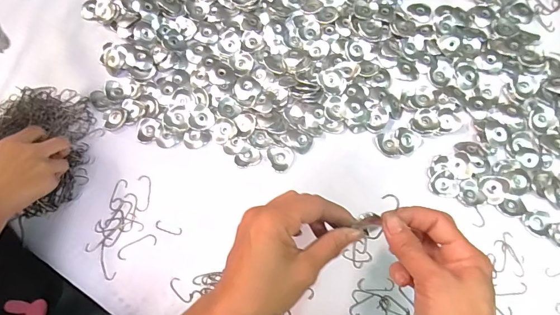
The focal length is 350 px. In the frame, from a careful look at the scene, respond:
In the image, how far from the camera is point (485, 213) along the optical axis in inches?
17.94

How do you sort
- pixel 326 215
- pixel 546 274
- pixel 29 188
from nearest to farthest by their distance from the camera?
pixel 326 215 < pixel 29 188 < pixel 546 274

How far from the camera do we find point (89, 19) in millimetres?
566

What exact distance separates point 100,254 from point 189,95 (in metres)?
0.231

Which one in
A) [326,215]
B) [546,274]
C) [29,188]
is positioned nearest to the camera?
[326,215]

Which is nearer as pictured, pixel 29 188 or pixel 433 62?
pixel 29 188

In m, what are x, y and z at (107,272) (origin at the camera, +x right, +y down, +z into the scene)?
(-0.207, 0.137, 0.424)

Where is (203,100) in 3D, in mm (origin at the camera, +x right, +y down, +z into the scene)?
(-106, -79, 493)

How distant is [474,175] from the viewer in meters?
0.469

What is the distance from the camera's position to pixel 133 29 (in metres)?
0.525

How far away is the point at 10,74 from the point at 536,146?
2.460 ft

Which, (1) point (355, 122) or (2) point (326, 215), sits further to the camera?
(1) point (355, 122)

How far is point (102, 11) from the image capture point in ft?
1.770

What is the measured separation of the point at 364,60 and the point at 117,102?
361 mm

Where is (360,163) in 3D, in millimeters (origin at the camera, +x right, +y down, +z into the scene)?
(109, 9, 480)

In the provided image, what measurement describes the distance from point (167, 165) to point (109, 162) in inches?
3.06

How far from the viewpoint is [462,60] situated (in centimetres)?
51.7

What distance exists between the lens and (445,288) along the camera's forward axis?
22.2 cm

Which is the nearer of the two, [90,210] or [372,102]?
[90,210]

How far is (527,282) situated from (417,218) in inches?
11.07

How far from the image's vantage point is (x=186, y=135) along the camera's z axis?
481 millimetres

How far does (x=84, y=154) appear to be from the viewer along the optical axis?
473 mm

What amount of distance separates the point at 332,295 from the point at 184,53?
0.394 meters
